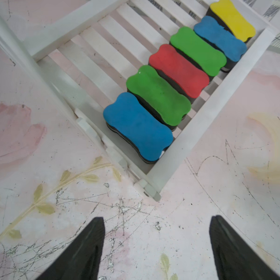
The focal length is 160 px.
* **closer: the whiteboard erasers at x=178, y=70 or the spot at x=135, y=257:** The whiteboard erasers at x=178, y=70
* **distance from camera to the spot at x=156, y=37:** 8 inches
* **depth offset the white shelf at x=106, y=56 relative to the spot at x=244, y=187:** -4 inches
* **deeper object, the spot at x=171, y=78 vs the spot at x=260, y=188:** The spot at x=260, y=188
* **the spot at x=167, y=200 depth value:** 11 inches
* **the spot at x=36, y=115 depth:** 12 inches
